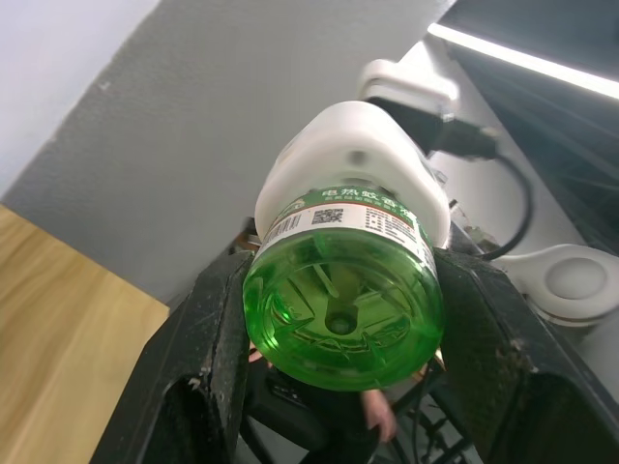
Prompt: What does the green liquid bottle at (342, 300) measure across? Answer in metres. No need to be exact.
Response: 0.04 metres

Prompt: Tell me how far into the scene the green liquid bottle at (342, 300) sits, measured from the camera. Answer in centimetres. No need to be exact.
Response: 8 centimetres

